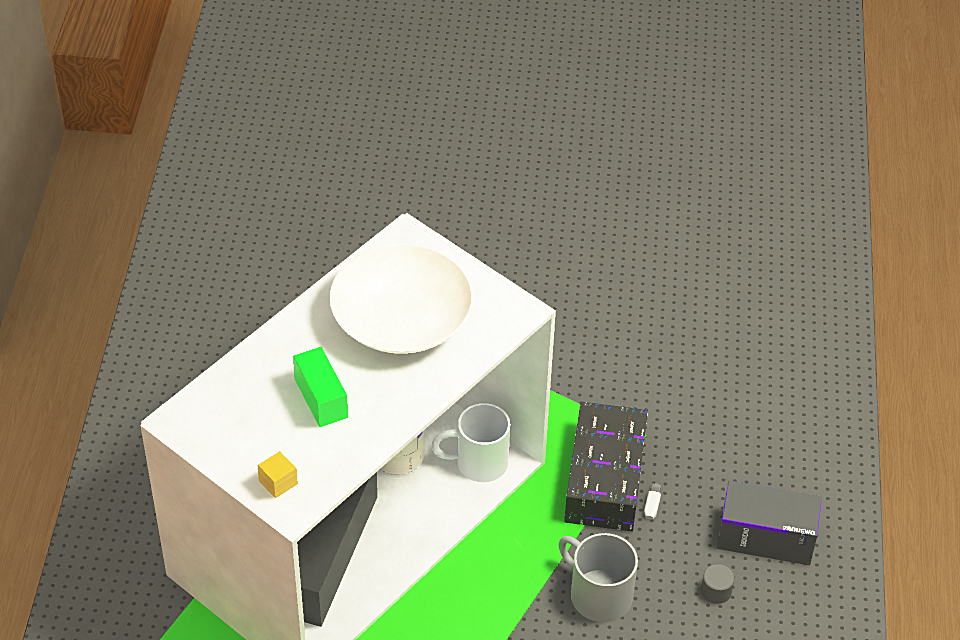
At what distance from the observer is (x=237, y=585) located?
2.594 metres

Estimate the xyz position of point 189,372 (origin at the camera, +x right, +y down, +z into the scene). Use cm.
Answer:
(-42.2, 7.6, 298.2)

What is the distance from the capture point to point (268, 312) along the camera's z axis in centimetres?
306.0

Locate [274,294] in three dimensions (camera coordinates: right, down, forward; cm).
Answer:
(-30.9, -3.8, 308.4)

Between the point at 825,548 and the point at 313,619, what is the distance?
0.704 m

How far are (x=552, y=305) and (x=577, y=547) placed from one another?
0.504 metres

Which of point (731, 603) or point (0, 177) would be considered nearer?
point (731, 603)

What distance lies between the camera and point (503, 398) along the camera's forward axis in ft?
9.318

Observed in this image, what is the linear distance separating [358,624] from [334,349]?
0.380 meters

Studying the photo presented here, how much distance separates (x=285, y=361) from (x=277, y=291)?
0.528m

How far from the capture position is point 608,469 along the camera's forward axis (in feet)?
9.191

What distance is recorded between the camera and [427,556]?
276.8cm

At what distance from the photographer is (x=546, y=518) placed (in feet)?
9.256

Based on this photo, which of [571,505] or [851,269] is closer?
[571,505]

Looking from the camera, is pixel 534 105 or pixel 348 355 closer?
pixel 348 355

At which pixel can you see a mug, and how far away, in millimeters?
(479,442), 2786 millimeters

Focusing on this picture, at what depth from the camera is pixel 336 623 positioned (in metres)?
2.696

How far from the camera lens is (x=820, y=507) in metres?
2.758
